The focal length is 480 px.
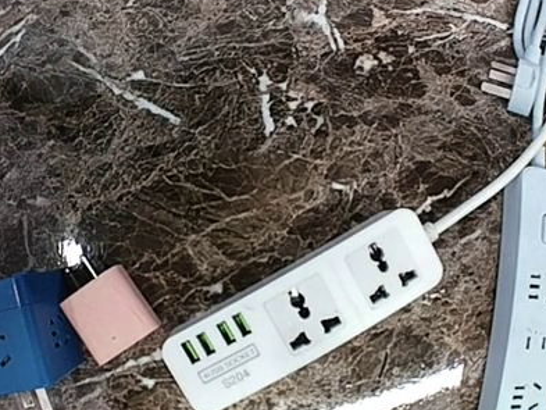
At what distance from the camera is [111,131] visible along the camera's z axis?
27.9cm

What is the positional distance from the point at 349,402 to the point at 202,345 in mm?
102

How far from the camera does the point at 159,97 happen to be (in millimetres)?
283

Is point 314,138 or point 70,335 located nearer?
point 70,335

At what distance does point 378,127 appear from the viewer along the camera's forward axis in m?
0.291

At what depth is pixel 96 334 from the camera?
24.1 cm

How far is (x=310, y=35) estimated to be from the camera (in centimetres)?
29.3

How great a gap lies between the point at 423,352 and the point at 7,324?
240 millimetres

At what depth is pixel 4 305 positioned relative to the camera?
0.208m

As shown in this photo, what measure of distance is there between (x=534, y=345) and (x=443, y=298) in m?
0.067

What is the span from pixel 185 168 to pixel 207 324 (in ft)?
0.307

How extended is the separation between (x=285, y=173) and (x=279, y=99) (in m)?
0.046

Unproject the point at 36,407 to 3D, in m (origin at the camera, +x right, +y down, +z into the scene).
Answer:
(-0.150, 0.129, 0.259)

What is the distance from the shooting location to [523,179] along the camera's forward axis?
267mm

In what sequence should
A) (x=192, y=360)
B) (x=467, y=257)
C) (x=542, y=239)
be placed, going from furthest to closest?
(x=467, y=257)
(x=542, y=239)
(x=192, y=360)

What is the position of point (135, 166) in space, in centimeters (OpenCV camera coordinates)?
(-8.2, -2.4, 27.8)

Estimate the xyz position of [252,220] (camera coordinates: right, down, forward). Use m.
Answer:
(-0.012, 0.009, 0.280)

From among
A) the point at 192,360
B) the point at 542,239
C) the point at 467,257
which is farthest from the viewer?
the point at 467,257

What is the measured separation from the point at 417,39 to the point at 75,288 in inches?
10.67

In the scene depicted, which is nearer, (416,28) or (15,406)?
(15,406)

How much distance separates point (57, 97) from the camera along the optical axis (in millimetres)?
278

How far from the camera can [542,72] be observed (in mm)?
277

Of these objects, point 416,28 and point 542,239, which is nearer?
point 542,239
